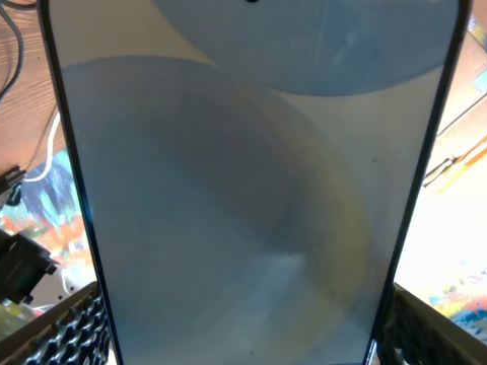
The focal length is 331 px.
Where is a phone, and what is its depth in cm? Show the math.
Position in the image: (251, 183)
Edge pixels: (76, 182), (421, 182)
Size in the image = 421 − 76 = 345 px
Actual size ≈ 7.6 cm
Depth = focal length × actual size / size in the image = 331 × 7.6 / 345 = 7.3 cm
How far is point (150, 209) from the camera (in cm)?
7.7
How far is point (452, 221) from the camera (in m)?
0.991
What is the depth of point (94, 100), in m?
0.068
